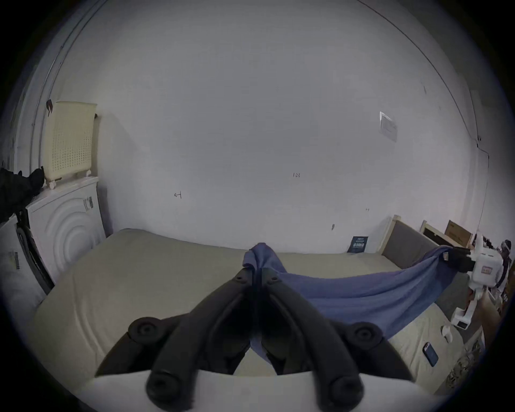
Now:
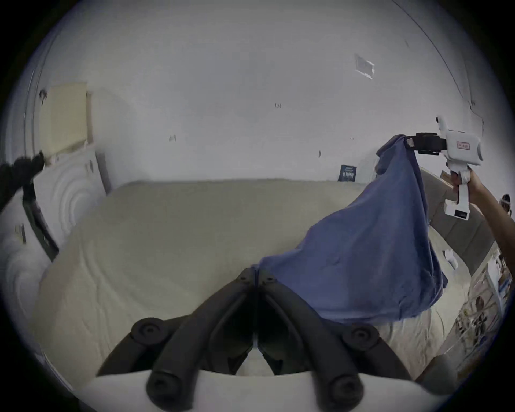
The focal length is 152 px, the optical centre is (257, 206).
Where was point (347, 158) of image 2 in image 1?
[360, 229]
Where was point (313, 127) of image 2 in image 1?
[330, 195]
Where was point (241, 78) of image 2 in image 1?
[254, 129]
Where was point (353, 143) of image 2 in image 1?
[369, 211]
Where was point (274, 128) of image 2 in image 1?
[285, 194]
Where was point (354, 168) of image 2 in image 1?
[365, 238]
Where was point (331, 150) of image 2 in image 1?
[345, 221]
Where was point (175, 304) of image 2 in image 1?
out of view
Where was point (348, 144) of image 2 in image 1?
[363, 213]
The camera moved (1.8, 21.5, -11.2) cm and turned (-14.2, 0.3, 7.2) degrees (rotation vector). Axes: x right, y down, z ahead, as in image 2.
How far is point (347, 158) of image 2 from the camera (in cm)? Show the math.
Match in image 1: (360, 229)
Lens distortion: too large to triangulate
Depth by eye ≈ 104.4 cm
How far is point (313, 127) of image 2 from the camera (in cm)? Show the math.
Match in image 1: (330, 195)
Lens distortion: too large to triangulate
Depth by eye ≈ 88.9 cm
